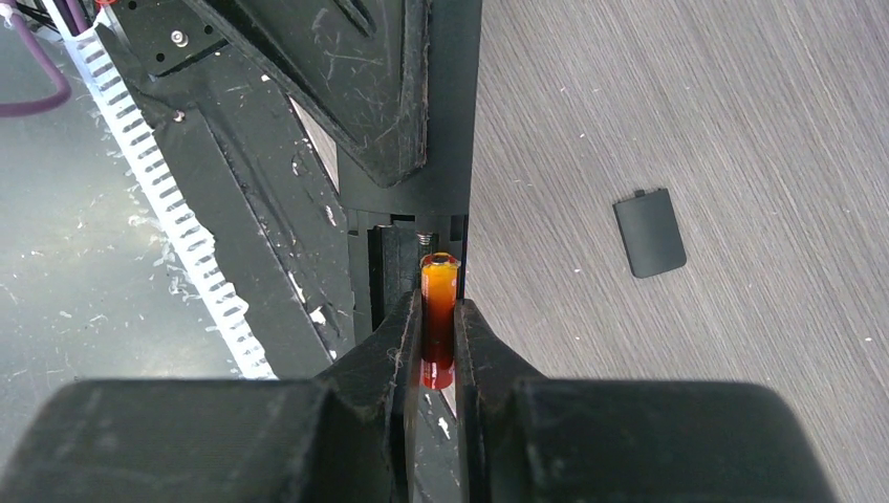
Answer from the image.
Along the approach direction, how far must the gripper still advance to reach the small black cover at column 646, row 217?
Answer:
0.137 meters.
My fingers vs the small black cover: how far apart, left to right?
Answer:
Right by 0.141 meters.
